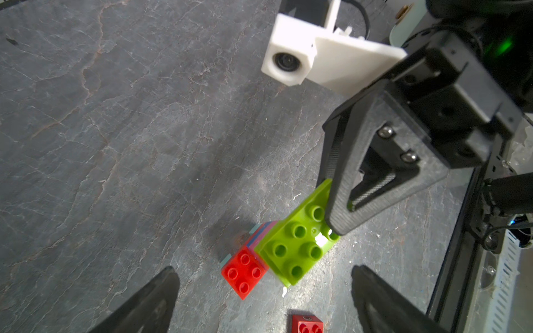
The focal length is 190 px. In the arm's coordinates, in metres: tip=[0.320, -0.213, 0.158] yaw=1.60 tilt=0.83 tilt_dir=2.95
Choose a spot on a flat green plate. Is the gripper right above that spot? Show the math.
Flat green plate: at (297, 247)
Going straight down, the gripper lands at: (242, 255)
Gap right in the picture ≈ 0.024 m
Gap up in the picture ≈ 0.010 m
Picture right, in the arm's axes = (cos(yaw), sin(yaw)) = (cos(1.60), sin(1.60)) = (-0.029, 1.000)
Picture up, in the arm's axes = (-sin(yaw), cos(yaw)) = (-1.000, -0.029)
Move = gap right × picture right + gap up × picture up = 0.024 × (-0.029, 1.000) + 0.010 × (-1.000, -0.029) = (-0.011, 0.024) m
Goal = tip + move = (0.320, -0.213) + (-0.011, 0.024) = (0.309, -0.189) m
Length of the move = √((-0.011)² + 0.024²) = 0.026 m
Lined up (within 0.02 m)? 0.026 ≥ 0.02, so no
